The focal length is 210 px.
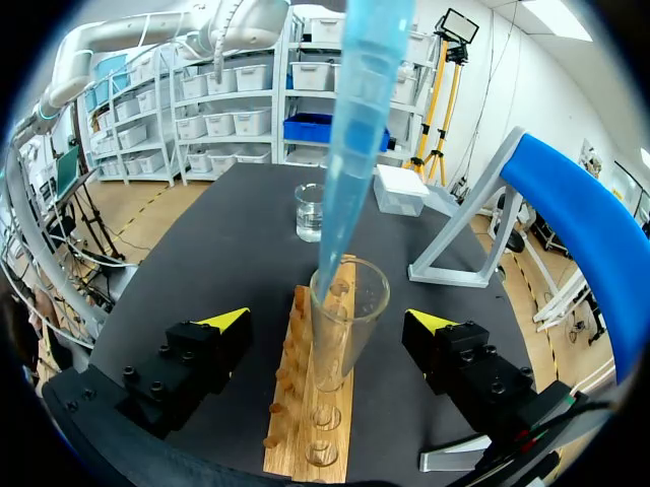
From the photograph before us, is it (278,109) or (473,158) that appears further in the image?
(473,158)

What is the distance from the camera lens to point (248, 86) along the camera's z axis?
138.9 cm

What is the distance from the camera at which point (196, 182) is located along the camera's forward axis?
81.36 inches

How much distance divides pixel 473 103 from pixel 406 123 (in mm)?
854

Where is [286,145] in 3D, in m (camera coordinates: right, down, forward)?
(-0.384, -0.826, 1.795)

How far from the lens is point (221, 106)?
1871mm

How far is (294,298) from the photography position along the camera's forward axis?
0.283 m

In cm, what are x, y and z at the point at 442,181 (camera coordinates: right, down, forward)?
(108.6, -53.6, 181.3)

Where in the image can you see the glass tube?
(342, 335)

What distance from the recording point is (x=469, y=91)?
1.491 m

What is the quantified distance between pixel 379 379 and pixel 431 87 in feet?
5.664

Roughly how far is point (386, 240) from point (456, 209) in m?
0.224

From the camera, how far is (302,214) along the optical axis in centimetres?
34.2

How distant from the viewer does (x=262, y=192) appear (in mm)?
494

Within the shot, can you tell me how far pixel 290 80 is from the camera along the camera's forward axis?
1.380m

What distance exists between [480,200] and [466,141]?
7.689 ft

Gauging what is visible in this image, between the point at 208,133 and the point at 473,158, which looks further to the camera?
the point at 473,158

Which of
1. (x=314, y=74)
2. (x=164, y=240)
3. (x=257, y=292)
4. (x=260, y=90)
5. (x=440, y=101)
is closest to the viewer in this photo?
(x=257, y=292)
